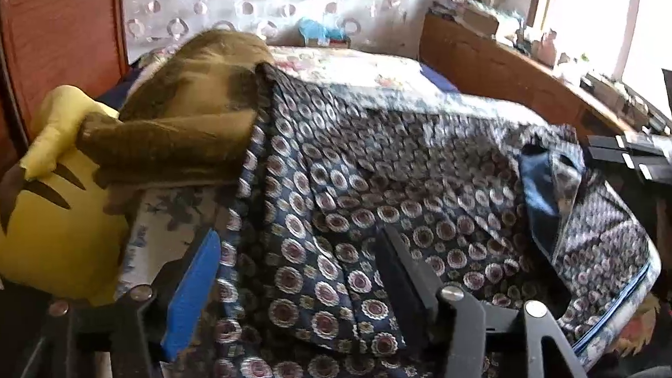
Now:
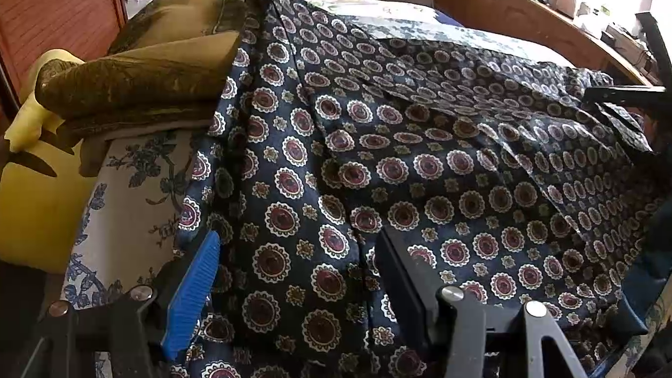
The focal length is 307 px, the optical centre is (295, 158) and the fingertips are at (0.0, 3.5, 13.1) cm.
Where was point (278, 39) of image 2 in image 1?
[283, 116]
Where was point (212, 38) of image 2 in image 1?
[236, 115]
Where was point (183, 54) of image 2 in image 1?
[217, 128]
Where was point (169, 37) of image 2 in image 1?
[198, 107]
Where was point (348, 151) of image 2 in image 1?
[330, 209]
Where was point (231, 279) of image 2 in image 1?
[259, 301]
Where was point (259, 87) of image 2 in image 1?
[271, 155]
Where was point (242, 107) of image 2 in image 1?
[259, 174]
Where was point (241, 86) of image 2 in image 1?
[258, 157]
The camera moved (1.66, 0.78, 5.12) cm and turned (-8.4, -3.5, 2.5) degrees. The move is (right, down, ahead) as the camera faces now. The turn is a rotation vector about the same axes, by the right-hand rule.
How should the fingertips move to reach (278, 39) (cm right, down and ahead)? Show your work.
Match in image 1: (283, 116)
Lens distortion: too large to triangulate
Estimated depth ~ 16.6 cm
Right of the camera ~ -1.0 cm
Down from the camera ~ -6.8 cm
From the fingertips = (right, down, depth) - fingertips = (-1.0, -6.8, 16.6) - (0.0, 3.5, 13.1) = (-1.0, -10.3, 3.5) cm
Between the fingers? no
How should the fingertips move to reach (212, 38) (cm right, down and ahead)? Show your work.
Match in image 1: (236, 115)
Lens distortion: too large to triangulate
Estimated depth ~ 16.3 cm
Right of the camera ~ -4.8 cm
Down from the camera ~ -7.0 cm
From the fingertips = (right, down, depth) - fingertips = (-4.8, -7.0, 16.3) - (0.0, 3.5, 13.1) = (-4.8, -10.5, 3.2) cm
Between the fingers? no
